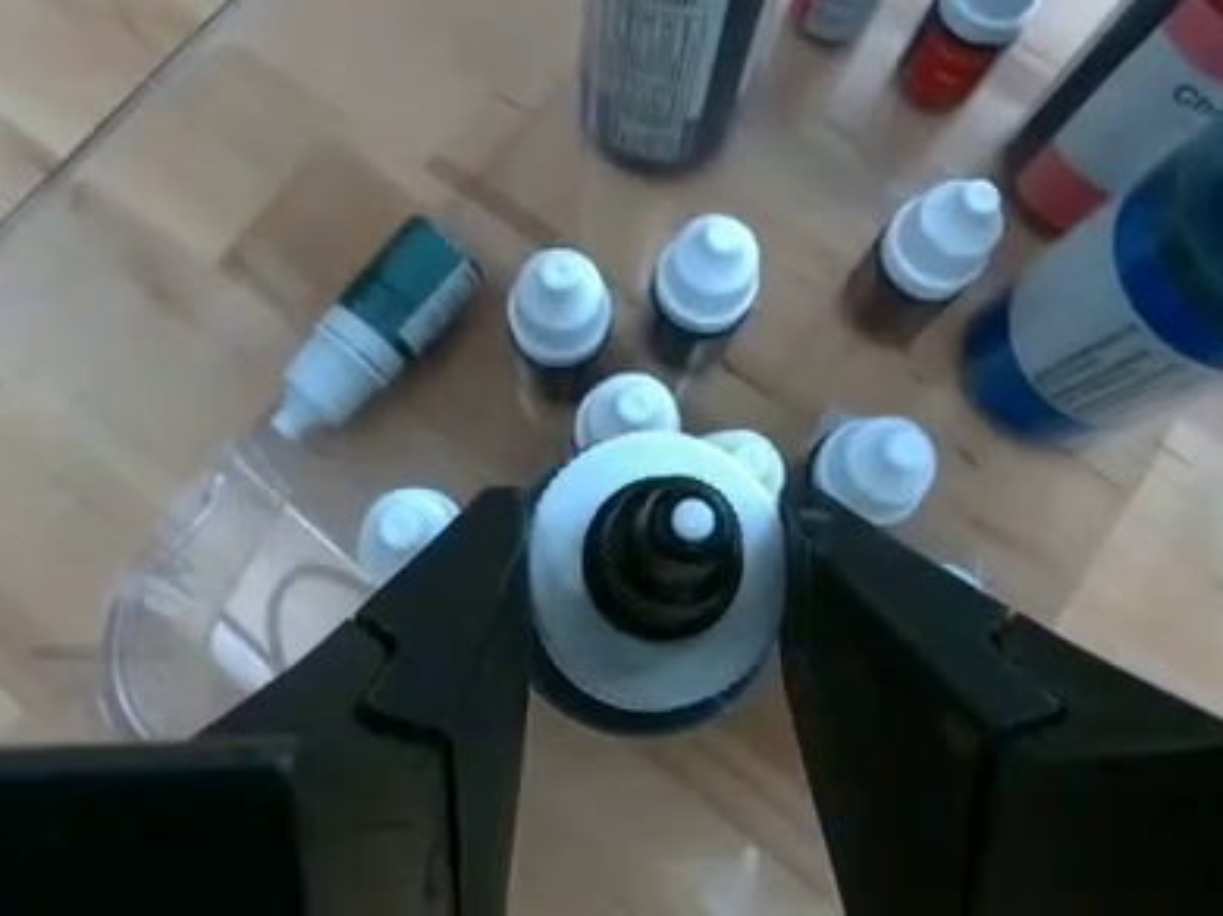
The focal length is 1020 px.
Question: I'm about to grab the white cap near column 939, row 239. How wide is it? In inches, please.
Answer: 0.8 inches

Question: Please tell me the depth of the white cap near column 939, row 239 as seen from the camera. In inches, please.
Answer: 6.8 inches

